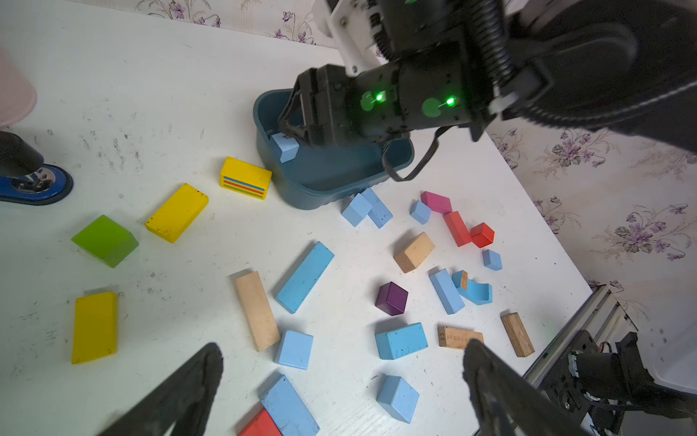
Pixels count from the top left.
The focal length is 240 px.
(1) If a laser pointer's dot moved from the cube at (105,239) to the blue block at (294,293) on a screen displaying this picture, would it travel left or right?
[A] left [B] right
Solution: B
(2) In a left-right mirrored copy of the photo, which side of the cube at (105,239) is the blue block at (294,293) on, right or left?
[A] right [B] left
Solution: B
